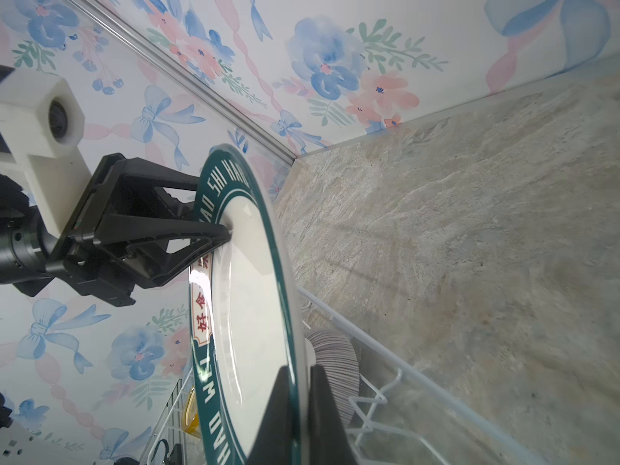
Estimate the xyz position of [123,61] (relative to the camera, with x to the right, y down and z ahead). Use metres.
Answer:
(-0.464, -0.399, 0.628)

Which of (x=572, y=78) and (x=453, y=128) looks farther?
(x=453, y=128)

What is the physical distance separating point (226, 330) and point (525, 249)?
0.254 metres

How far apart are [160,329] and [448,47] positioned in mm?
854

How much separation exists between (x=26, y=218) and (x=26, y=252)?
2.7 cm

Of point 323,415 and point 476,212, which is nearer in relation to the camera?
point 323,415

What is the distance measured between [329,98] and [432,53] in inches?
8.31

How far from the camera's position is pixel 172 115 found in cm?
69.0

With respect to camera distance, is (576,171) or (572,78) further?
(572,78)

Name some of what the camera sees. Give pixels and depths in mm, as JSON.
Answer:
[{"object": "ribbed bowl", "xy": [334, 362], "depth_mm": 256}, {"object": "plate", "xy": [254, 301], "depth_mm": 160}]

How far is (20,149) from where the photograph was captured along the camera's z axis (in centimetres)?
12.6

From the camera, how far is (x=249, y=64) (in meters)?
0.535

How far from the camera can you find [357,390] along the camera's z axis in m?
0.253

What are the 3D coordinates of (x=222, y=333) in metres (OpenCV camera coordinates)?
(-0.069, 0.074, 0.202)

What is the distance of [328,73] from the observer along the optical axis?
0.453 meters

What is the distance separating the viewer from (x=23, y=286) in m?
0.207

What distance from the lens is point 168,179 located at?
0.631ft

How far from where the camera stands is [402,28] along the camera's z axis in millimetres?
328
